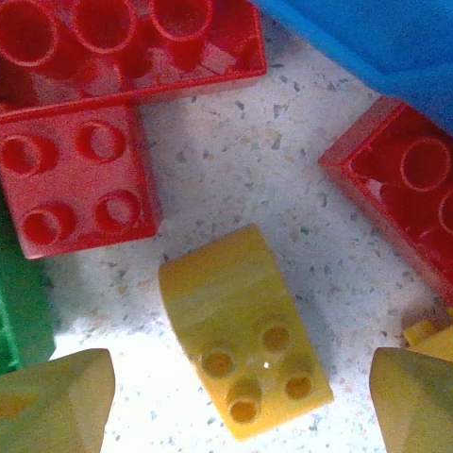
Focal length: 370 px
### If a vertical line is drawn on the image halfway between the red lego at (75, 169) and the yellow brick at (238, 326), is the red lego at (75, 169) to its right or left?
Left.

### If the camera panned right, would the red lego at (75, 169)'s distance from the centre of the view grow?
Yes.

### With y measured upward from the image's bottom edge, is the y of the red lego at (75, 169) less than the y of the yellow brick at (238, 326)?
No.

